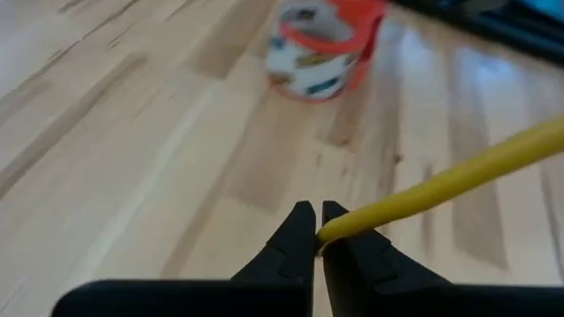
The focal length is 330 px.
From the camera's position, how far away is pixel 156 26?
12.79 inches

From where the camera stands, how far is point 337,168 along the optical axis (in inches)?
10.50

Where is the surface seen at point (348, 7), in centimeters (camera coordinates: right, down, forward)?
(6.3, -14.3, 31.1)

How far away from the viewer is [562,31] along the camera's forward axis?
0.499 meters

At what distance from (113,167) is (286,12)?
0.658ft

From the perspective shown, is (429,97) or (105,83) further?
(429,97)

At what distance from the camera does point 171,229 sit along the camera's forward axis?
207 millimetres

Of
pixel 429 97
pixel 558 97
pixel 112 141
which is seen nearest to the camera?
pixel 112 141

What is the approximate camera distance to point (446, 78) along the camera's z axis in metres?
0.387

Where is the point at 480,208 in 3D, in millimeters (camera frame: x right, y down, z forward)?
(167, 42, 275)

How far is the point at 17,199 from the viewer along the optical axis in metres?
0.196

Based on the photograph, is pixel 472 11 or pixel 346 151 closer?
pixel 346 151

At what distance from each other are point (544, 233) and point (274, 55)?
0.901 ft

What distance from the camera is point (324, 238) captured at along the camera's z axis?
84 millimetres

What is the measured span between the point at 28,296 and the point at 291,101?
0.231 m

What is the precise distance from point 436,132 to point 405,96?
0.051 m

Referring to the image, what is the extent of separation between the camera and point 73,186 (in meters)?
0.209

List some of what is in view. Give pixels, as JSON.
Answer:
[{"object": "yellow cord", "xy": [459, 174]}]
